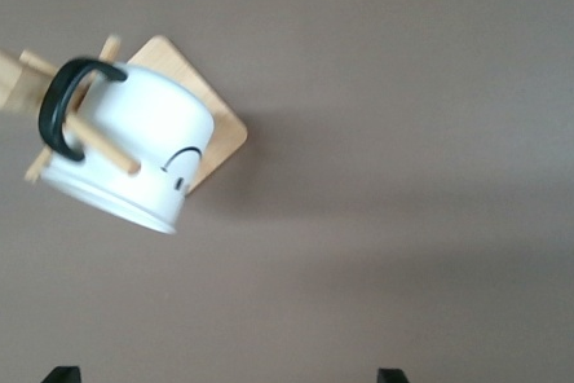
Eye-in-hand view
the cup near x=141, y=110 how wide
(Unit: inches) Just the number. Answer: 4.1
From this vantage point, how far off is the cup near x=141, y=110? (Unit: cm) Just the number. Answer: 30.3
